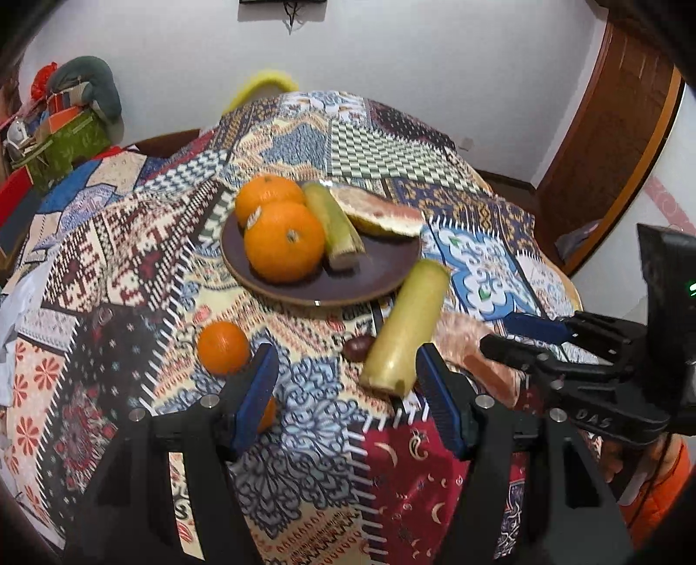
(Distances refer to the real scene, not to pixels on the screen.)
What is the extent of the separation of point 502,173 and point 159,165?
2.21m

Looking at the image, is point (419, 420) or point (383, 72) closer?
point (419, 420)

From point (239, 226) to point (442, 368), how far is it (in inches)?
9.01

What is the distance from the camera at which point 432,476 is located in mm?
128

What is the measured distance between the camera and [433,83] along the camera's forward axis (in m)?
1.16

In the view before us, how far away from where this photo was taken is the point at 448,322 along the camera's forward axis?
198 millimetres

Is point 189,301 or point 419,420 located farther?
point 189,301

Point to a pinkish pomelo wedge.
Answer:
[474,357]

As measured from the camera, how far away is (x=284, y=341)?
0.624 feet

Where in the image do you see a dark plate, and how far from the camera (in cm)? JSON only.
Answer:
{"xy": [383, 270], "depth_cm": 24.0}

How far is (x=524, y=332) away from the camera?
0.17m

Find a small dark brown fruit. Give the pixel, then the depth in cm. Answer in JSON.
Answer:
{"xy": [359, 347], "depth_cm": 18.8}

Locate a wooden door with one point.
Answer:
[609,144]

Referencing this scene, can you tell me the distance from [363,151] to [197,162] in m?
0.30

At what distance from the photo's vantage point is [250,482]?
0.376 ft

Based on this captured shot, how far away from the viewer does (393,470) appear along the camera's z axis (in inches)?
5.13

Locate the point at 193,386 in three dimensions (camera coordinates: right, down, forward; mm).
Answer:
(-105, 71, 148)

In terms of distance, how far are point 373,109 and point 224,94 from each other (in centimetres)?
101.8

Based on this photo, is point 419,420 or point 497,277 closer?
point 419,420

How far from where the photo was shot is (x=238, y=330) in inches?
6.45

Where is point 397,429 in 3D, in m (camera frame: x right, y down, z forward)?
(0.031, 0.096, 0.151)
